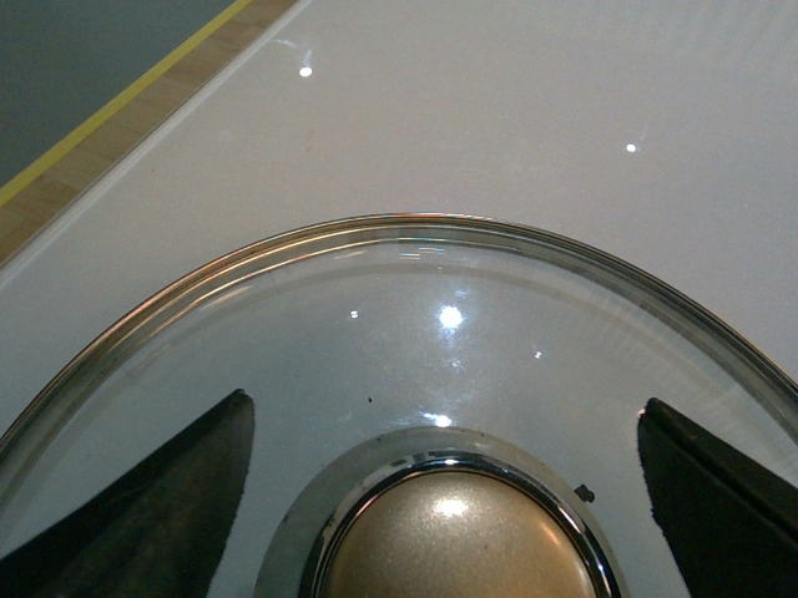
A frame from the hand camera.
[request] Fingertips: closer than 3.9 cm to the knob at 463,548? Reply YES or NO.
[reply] YES
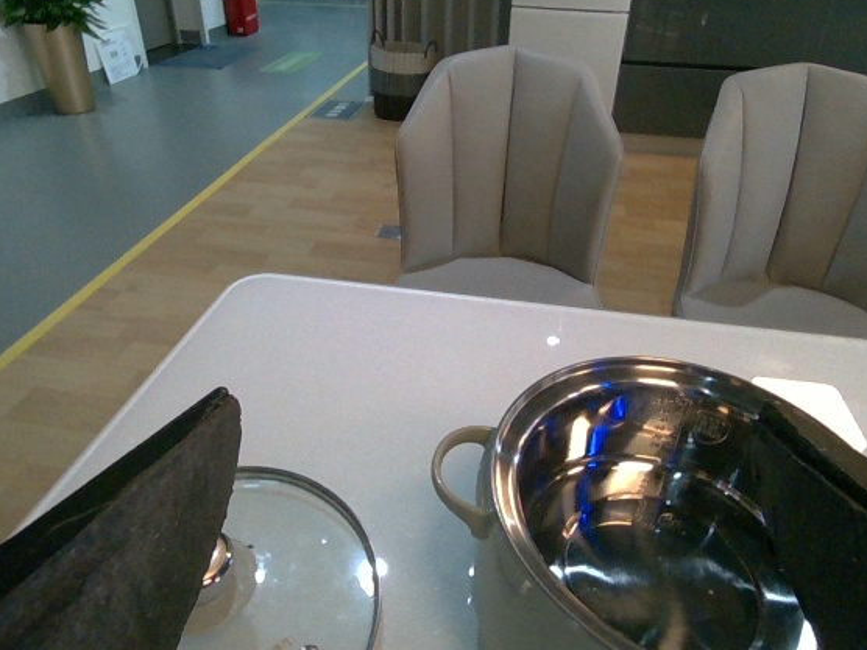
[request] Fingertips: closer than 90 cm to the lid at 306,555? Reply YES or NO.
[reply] YES
